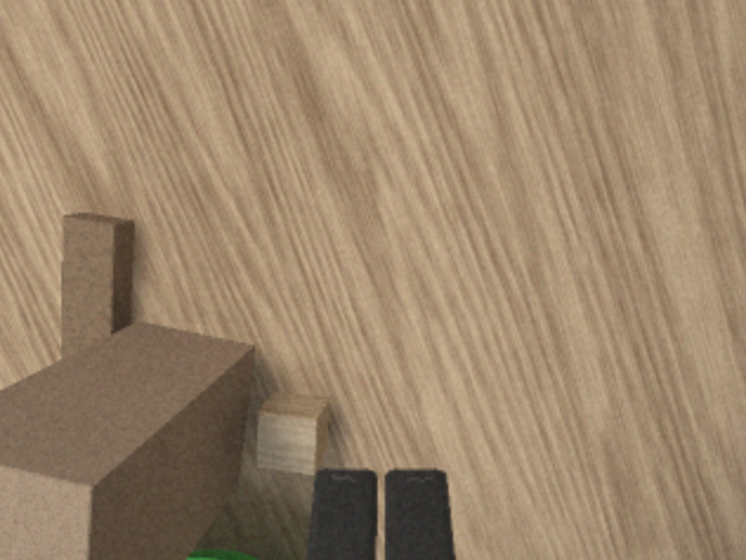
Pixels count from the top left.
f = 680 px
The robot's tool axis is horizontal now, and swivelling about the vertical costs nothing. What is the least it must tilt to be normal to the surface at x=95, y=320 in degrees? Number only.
90
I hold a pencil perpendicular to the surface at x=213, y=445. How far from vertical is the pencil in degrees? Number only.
90
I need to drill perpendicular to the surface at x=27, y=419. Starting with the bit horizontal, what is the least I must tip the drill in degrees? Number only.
0
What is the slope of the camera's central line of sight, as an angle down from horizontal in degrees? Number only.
76
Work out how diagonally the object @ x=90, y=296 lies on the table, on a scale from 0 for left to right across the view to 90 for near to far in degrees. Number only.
82
